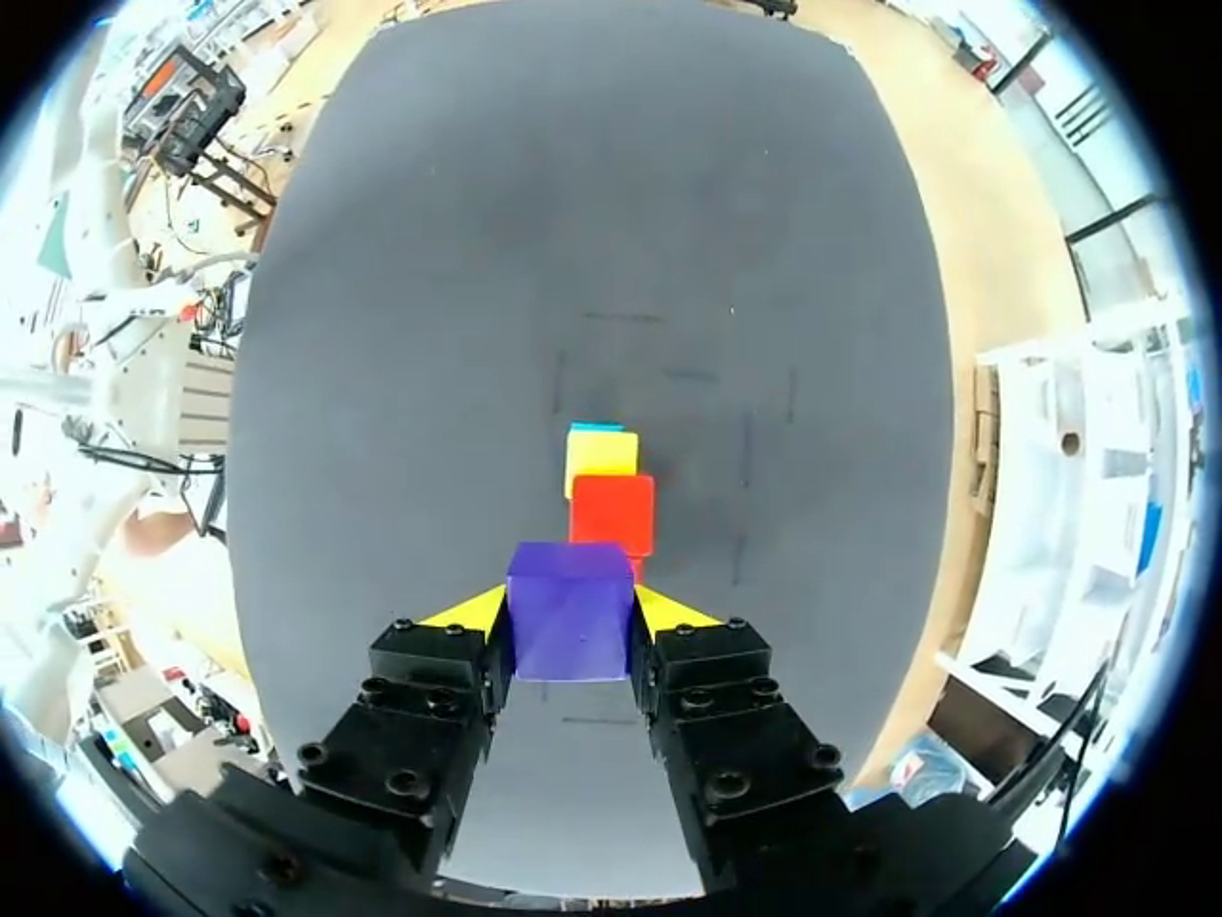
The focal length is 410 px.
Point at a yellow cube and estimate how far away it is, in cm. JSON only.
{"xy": [592, 449], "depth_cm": 17.3}
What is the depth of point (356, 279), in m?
0.275
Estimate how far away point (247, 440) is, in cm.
28.3
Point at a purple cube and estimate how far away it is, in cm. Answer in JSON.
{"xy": [569, 591], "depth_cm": 9.3}
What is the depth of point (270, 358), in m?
0.281
